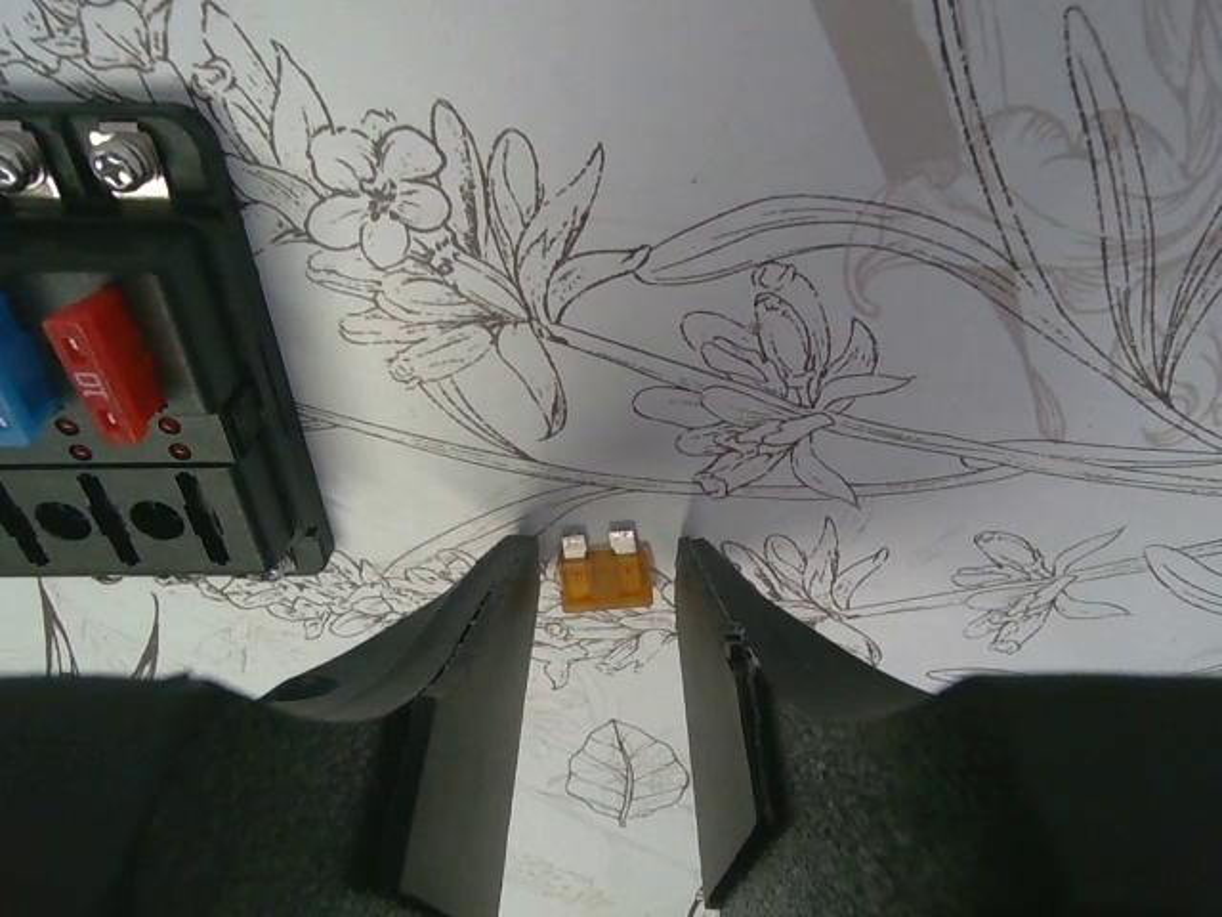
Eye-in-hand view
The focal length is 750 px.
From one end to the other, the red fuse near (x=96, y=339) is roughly 0.7 in.
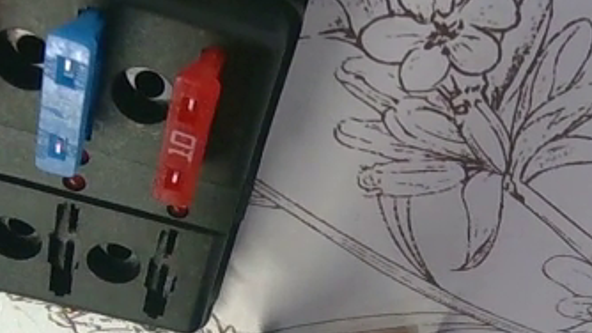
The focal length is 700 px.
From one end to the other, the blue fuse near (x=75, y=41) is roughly 0.8 in.
